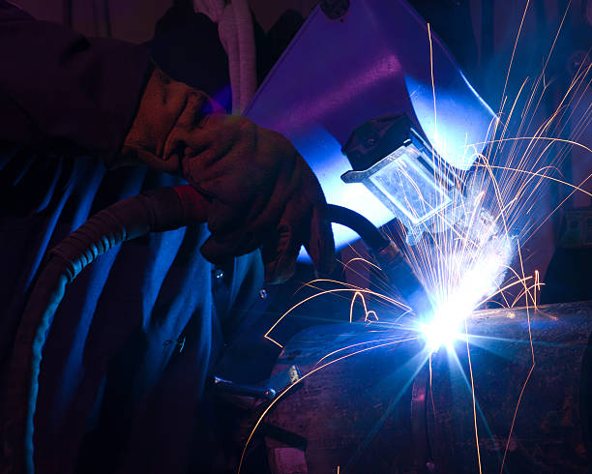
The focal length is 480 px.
Could you tell me how far apart the leather welding glove at pixel [233, 177] and the glove cuff at pixel [160, 123] really are?
Answer: About 10.6 cm apart.
Can I get the width of the leather welding glove at pixel [233, 177]?
Answer: I'd put it at 16.9 cm.
